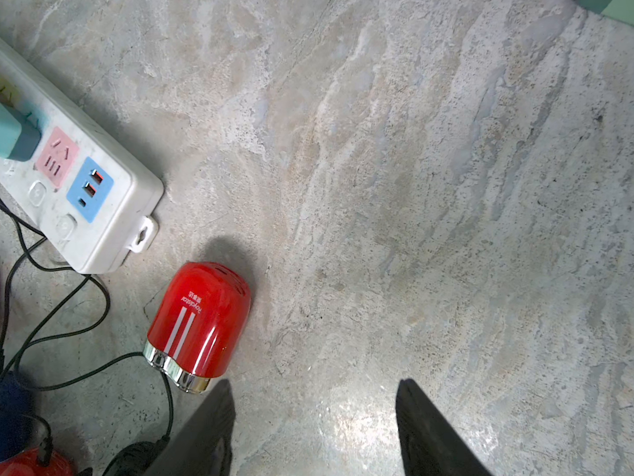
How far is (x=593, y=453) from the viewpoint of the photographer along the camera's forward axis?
0.15 meters

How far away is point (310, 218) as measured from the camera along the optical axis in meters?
0.20

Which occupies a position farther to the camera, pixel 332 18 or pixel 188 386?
pixel 332 18

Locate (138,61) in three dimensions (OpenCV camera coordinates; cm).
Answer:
(-14.9, -13.8, 23.9)

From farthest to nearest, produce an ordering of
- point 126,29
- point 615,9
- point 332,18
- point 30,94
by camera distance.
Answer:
1. point 126,29
2. point 30,94
3. point 332,18
4. point 615,9

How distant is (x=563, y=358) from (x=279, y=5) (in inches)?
10.65

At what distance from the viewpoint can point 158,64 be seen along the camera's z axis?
23.4 centimetres

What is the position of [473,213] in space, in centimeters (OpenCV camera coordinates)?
(9.0, -1.3, 17.2)

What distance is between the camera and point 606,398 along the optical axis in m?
0.15

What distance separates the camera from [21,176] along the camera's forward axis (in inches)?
8.66

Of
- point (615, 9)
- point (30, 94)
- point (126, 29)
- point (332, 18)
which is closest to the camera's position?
point (615, 9)

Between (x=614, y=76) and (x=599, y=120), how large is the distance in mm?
24

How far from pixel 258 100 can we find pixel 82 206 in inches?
5.66

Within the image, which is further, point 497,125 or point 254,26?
point 254,26

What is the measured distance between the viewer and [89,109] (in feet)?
0.81

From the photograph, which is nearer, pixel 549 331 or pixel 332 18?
pixel 549 331

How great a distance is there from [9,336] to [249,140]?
0.26 metres

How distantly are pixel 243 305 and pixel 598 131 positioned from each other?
0.22 m

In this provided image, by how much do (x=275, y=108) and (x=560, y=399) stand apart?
22.9 cm

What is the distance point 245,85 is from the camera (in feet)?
0.70

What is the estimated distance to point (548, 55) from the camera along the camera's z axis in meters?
0.17

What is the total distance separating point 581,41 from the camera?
163 mm

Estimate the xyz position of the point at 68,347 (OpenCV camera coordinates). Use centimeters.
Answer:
(-19.9, 8.2, 23.4)
